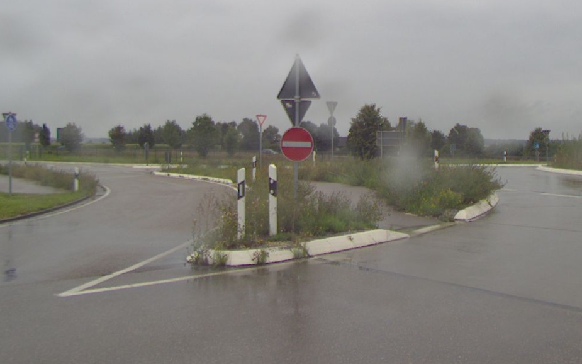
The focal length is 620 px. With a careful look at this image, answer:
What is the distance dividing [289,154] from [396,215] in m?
3.29

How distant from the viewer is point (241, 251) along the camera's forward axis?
8.65 m

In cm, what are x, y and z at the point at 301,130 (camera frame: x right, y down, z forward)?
(20, -88, 1106)

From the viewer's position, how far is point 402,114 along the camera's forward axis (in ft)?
139

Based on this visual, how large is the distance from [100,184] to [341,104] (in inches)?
788

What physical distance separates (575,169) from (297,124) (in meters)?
20.7

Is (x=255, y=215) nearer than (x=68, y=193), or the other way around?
(x=255, y=215)

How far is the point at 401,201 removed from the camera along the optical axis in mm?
14280

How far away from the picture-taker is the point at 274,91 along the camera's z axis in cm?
1108

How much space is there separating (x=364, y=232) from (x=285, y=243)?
1.71 meters

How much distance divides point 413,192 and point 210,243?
6.83 meters

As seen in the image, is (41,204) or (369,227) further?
(41,204)

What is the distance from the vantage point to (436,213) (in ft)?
43.4

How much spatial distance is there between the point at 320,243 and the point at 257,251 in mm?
1220

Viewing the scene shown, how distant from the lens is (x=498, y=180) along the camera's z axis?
56.9 feet

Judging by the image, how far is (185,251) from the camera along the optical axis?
8944 mm

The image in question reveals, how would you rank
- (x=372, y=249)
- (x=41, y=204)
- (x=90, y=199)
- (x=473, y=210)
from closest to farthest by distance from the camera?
1. (x=372, y=249)
2. (x=473, y=210)
3. (x=41, y=204)
4. (x=90, y=199)

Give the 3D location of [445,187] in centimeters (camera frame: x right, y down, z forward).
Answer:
(351, 13, 1393)

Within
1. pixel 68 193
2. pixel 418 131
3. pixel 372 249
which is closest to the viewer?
pixel 372 249

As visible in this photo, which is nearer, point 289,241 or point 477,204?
point 289,241

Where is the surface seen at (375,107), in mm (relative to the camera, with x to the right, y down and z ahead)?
(8248, -6966, 59723)

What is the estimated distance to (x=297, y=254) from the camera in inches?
360

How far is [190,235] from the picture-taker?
861 cm
